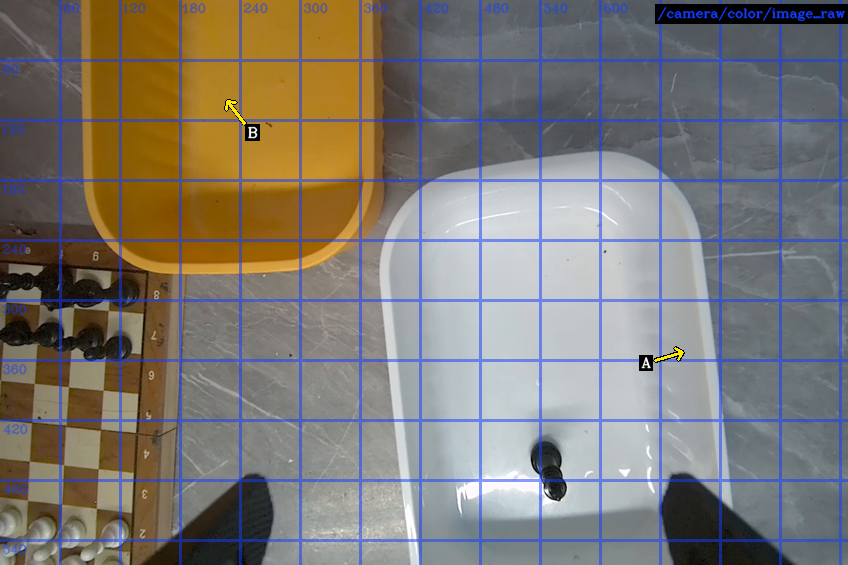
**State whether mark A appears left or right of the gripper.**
Pretty sure it's right.

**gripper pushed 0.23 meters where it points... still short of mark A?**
no

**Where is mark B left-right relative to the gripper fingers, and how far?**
0.163 meters to the left or so.

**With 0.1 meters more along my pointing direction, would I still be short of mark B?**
yes

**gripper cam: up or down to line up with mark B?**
Up, in the image.

